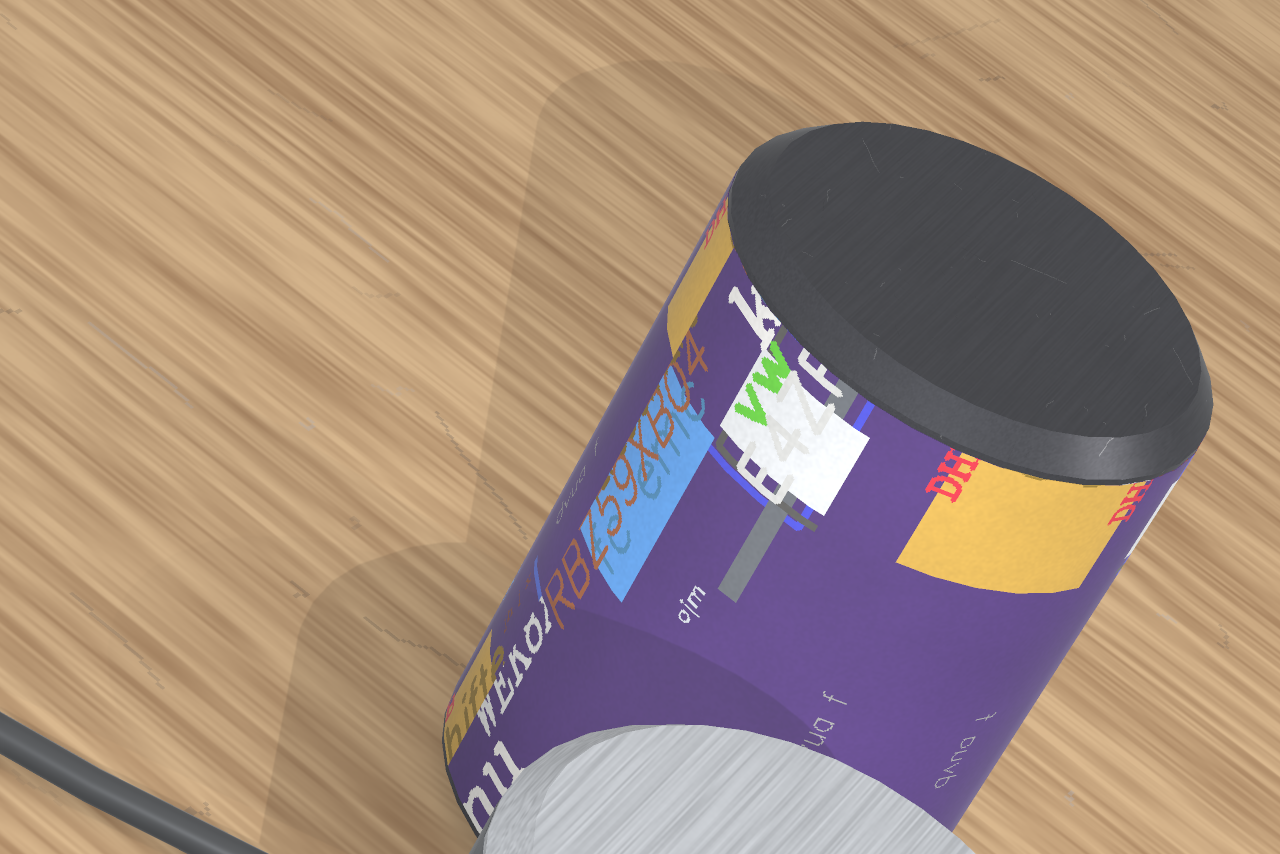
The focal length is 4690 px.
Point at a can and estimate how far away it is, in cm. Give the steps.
Position in the image: (850, 475)
Edges: (600, 420), (1056, 669)
Size in pixels = √((1056 − 600)² + (669 − 420)²) = 520 px
Actual size ≈ 7.3 cm
Distance from the camera = focal length × actual size / size in pixels = 4690 × 7.3 / 520 = 65.8 cm
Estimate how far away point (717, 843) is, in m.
0.522
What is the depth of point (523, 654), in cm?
66.9
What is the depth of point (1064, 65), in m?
0.948
